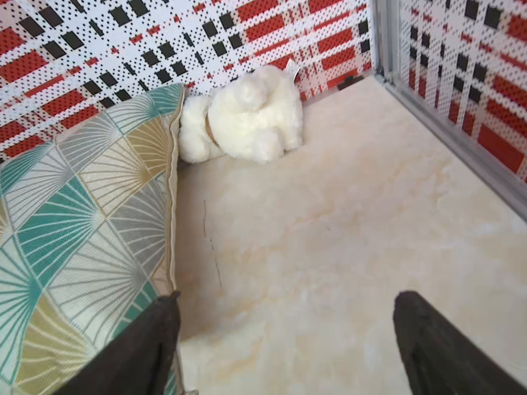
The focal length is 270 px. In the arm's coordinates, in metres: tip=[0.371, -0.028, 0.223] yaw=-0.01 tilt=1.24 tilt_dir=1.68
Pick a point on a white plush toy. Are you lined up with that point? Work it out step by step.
White plush toy: pixel (251, 119)
Spot straight below the gripper: (363, 390)
Error right in the picture ~ -0.099 m
Error up in the picture ~ 0.297 m
Picture right, in the arm's axes = (cos(yaw), sin(yaw)) = (cos(-0.01), sin(-0.01)) = (1.000, -0.010)
Picture up, in the arm's axes = (-sin(yaw), cos(yaw)) = (0.010, 1.000)
Move = error right * picture right + error up * picture up = -0.099 * (1.000, -0.010) + 0.297 * (0.010, 1.000) = (-0.096, 0.298) m
New position = tip + move = (0.371, -0.028) + (-0.096, 0.298) = (0.275, 0.270) m
Length of the move = sqrt((-0.096)**2 + 0.298**2) = 0.313 m
Lined up (within 0.02 m)? 0.313 >= 0.02, so no
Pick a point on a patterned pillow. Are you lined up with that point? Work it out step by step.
Patterned pillow: pixel (36, 225)
Spot straight below the gripper: (363, 390)
Error right in the picture ~ -0.272 m
Error up in the picture ~ 0.107 m
Picture right, in the arm's axes = (cos(yaw), sin(yaw)) = (cos(-0.01), sin(-0.01)) = (1.000, -0.010)
Picture up, in the arm's axes = (-sin(yaw), cos(yaw)) = (0.010, 1.000)
Move = error right * picture right + error up * picture up = -0.272 * (1.000, -0.010) + 0.107 * (0.010, 1.000) = (-0.271, 0.110) m
New position = tip + move = (0.371, -0.028) + (-0.271, 0.110) = (0.100, 0.082) m
Length of the move = sqrt((-0.271)**2 + 0.110**2) = 0.292 m
Lined up (within 0.02 m)? 0.292 >= 0.02, so no
